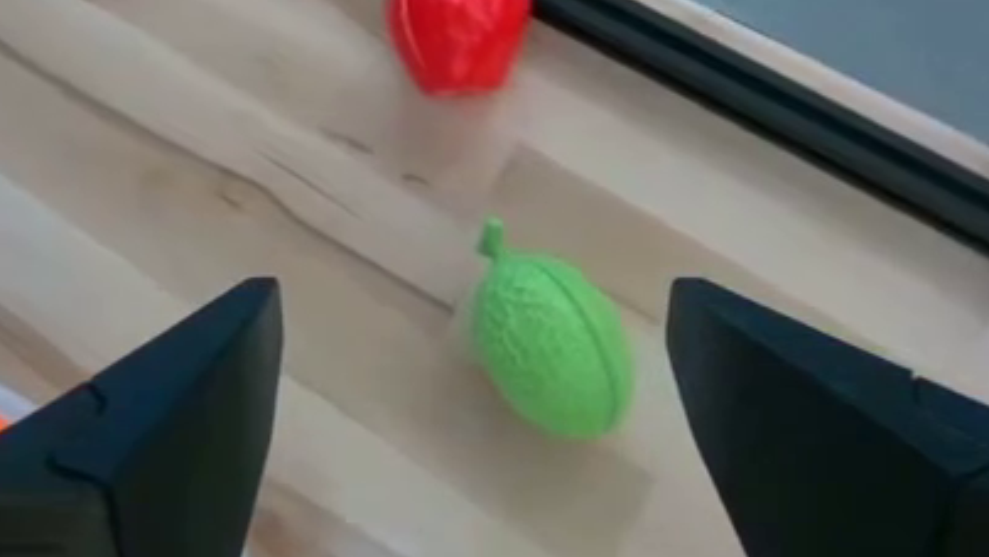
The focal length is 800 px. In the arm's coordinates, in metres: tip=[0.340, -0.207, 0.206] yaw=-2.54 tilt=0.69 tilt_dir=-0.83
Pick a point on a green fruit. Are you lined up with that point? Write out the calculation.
Green fruit: pixel (550, 347)
Spot straight below the gripper: (512, 395)
Gap right in the picture ≈ 0.014 m
Gap up in the picture ≈ 0.016 m
Picture right, in the arm's axes = (cos(yaw), sin(yaw)) = (cos(-2.54), sin(-2.54)) = (-0.824, -0.566)
Picture up, in the arm's axes = (-sin(yaw), cos(yaw)) = (0.566, -0.824)
Move = gap right × picture right + gap up × picture up = 0.014 × (-0.824, -0.566) + 0.016 × (0.566, -0.824) = (-0.002, -0.021) m
New position = tip + move = (0.340, -0.207) + (-0.002, -0.021) = (0.338, -0.228) m
Distance to move = √((-0.002)² + (-0.021)²) = 0.021 m
Lined up (within 0.02 m)? 0.021 ≥ 0.02, so no
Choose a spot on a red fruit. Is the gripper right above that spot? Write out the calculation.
Red fruit: pixel (455, 18)
Spot straight below the gripper: (512, 395)
Gap right in the picture ≈ -0.017 m
Gap up in the picture ≈ 0.141 m
Picture right, in the arm's axes = (cos(yaw), sin(yaw)) = (cos(-2.54), sin(-2.54)) = (-0.824, -0.566)
Picture up, in the arm's axes = (-sin(yaw), cos(yaw)) = (0.566, -0.824)
Move = gap right × picture right + gap up × picture up = -0.017 × (-0.824, -0.566) + 0.141 × (0.566, -0.824) = (0.094, -0.107) m
New position = tip + move = (0.340, -0.207) + (0.094, -0.107) = (0.434, -0.314) m
Distance to move = √(0.094² + (-0.107)²) = 0.142 m
Lined up (within 0.02 m)? 0.142 ≥ 0.02, so no
